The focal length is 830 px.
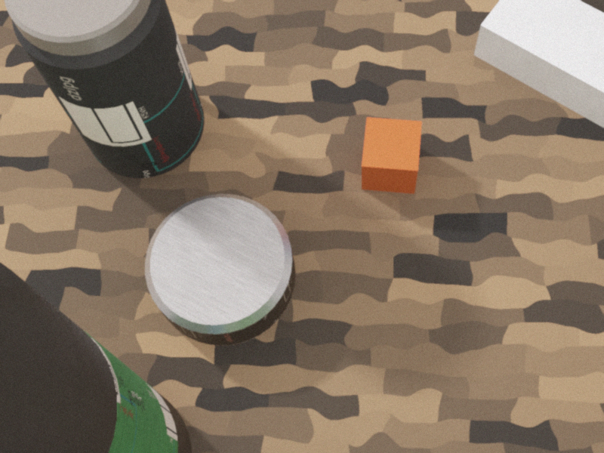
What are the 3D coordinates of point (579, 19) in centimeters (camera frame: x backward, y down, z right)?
(-51.7, -12.9, 17.3)

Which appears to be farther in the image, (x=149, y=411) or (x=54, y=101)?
(x=54, y=101)

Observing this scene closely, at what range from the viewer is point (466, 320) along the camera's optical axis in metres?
0.484

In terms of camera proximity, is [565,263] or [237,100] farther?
[237,100]

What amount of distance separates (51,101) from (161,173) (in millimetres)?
100

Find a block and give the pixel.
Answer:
(391, 155)

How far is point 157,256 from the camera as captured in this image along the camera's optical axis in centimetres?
47.4

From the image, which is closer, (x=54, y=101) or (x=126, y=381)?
(x=126, y=381)

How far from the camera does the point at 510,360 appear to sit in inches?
18.65

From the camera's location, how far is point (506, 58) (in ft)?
1.740

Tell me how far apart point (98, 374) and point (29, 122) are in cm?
29.8

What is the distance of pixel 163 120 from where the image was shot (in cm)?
47.7

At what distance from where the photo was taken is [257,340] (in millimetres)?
488

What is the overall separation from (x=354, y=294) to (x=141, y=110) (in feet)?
0.535

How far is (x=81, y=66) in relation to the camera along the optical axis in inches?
16.06

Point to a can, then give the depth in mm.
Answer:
(220, 269), 468 mm

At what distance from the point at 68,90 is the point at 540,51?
28.2 centimetres

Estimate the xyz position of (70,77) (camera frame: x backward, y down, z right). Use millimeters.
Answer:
(-417, -75, -116)

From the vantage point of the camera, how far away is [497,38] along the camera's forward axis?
52.0 centimetres
